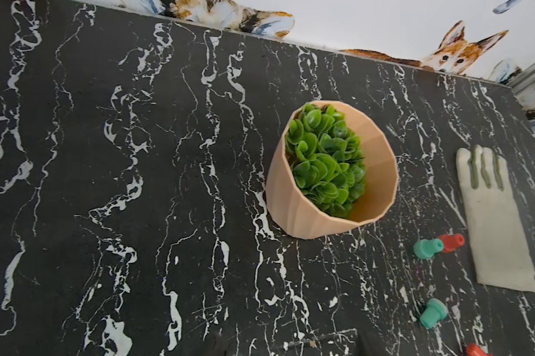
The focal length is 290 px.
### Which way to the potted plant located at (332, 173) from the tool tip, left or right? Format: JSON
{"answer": "right"}

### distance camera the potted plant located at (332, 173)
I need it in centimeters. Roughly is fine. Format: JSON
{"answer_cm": 28}

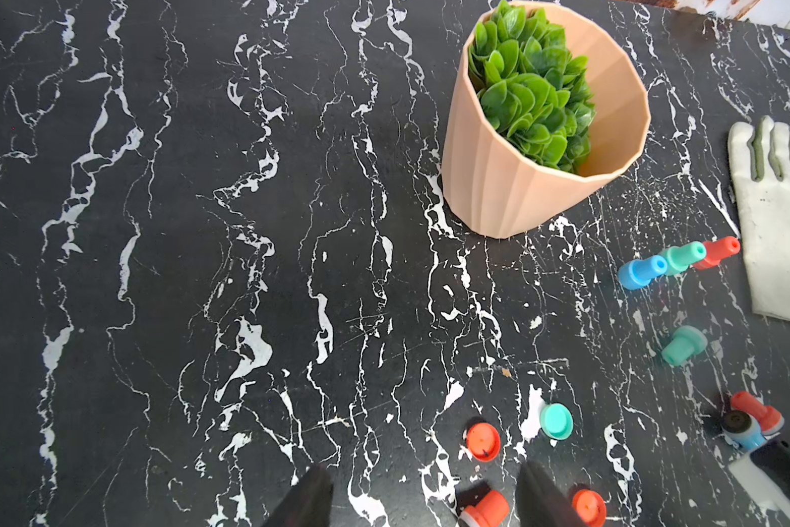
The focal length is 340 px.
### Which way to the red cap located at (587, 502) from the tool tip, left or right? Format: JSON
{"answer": "right"}

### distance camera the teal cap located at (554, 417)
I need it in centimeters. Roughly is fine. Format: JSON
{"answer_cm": 28}

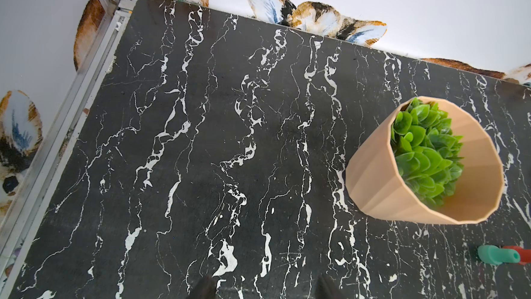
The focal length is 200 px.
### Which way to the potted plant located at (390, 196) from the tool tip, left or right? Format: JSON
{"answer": "right"}

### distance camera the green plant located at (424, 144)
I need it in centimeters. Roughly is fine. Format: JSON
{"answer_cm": 21}

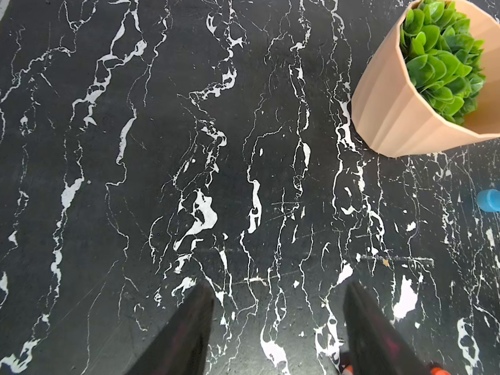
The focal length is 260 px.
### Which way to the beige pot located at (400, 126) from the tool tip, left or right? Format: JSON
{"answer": "right"}

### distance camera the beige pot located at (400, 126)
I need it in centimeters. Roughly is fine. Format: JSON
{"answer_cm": 24}

